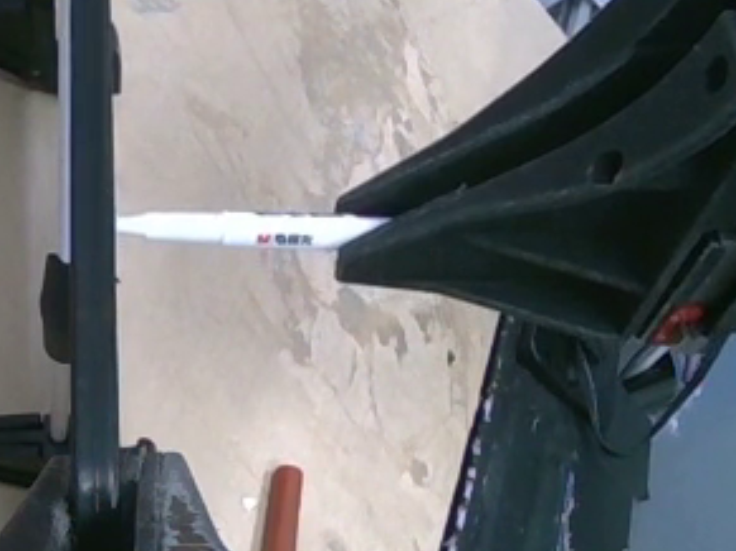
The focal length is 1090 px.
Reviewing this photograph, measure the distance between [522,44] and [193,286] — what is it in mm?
409

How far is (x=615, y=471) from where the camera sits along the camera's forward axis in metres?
0.602

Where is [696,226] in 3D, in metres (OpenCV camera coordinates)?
(0.072, -0.011, 0.262)

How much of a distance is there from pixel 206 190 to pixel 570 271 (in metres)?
0.204

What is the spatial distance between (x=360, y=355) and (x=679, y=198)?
9.50 inches

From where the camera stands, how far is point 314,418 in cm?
44.7

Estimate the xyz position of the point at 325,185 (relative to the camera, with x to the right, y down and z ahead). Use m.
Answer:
(-0.023, -0.042, 0.519)

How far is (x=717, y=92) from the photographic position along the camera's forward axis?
0.235 metres

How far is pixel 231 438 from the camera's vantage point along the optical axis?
15.96 inches

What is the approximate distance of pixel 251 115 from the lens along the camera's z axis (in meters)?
0.497

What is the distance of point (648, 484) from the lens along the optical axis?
2.048 feet

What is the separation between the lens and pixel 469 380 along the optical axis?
546mm

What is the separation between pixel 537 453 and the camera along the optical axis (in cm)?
55.4

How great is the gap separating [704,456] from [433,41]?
11.74 inches

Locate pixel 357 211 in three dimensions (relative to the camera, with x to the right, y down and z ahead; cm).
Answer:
(-0.4, -1.8, 30.1)

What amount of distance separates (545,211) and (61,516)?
18.6 centimetres

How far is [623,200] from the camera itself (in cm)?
27.5
